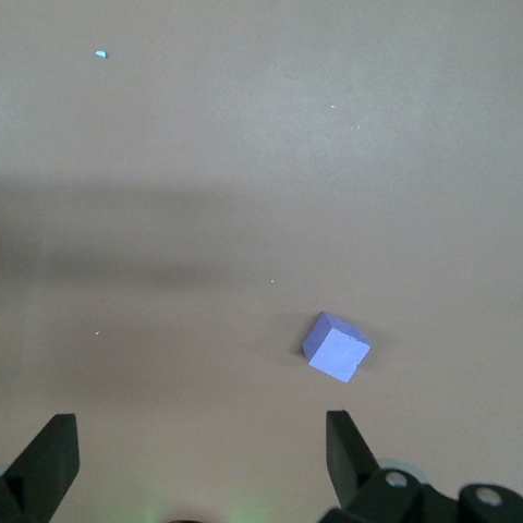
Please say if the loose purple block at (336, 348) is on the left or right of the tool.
I'd say right.
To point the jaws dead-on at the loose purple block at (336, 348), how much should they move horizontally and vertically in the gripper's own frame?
Go 5.8 in right and 3.6 in down.
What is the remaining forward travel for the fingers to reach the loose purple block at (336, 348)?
That'd be 14.3 in.
